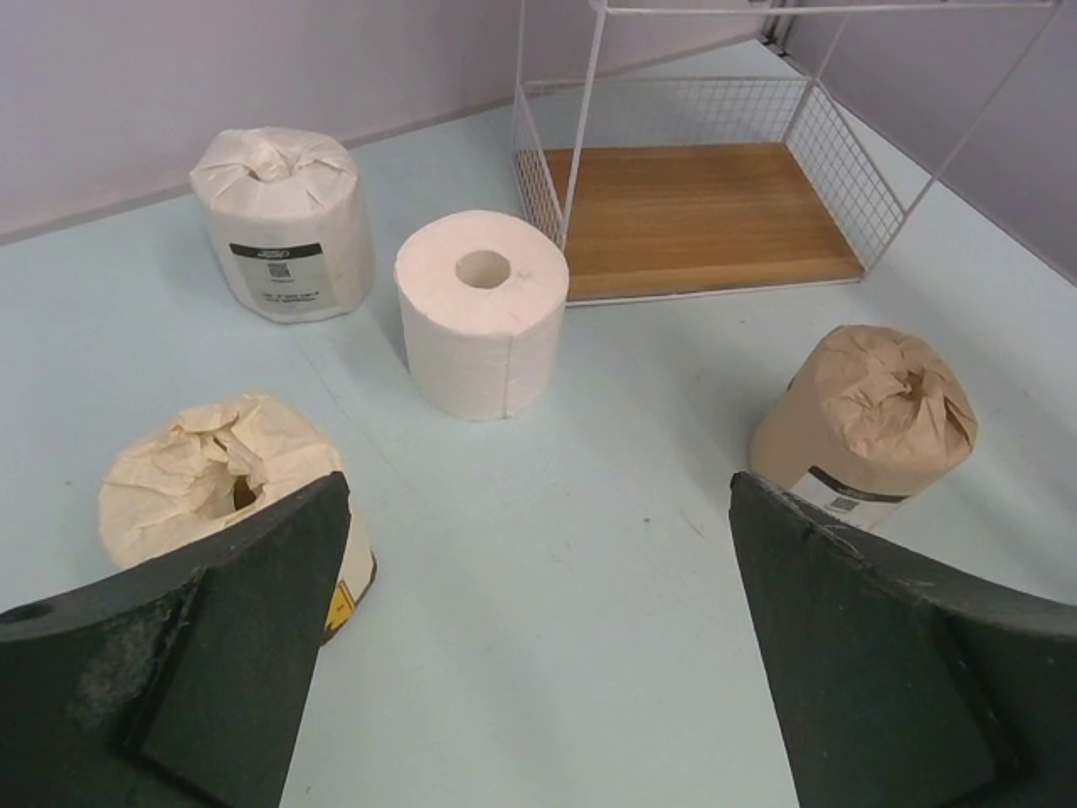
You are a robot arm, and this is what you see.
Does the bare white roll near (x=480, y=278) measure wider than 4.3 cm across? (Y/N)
Y
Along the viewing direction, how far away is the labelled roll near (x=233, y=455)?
32.2 cm
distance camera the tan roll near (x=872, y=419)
37.4 cm
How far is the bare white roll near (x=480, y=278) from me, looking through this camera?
44.7 cm
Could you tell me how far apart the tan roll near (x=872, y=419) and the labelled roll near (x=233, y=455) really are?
34.5 cm
